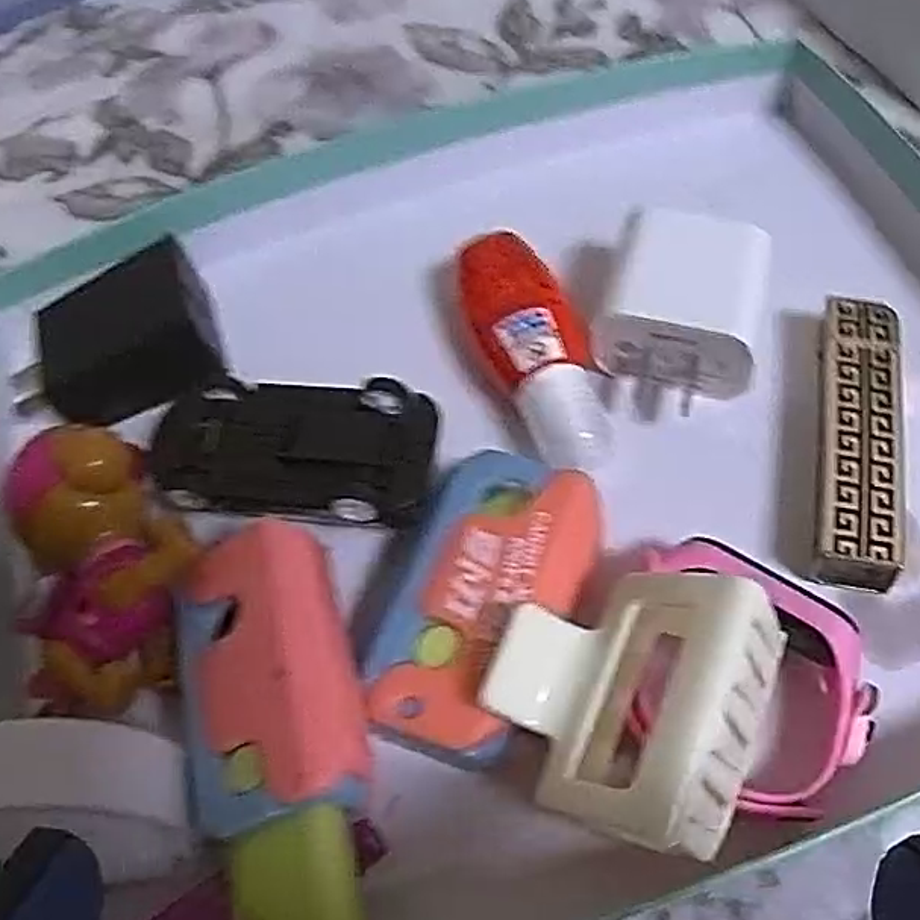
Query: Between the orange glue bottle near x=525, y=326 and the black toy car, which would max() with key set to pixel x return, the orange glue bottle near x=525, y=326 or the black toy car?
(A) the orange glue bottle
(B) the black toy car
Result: A
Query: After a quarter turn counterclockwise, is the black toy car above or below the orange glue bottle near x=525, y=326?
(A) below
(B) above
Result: A
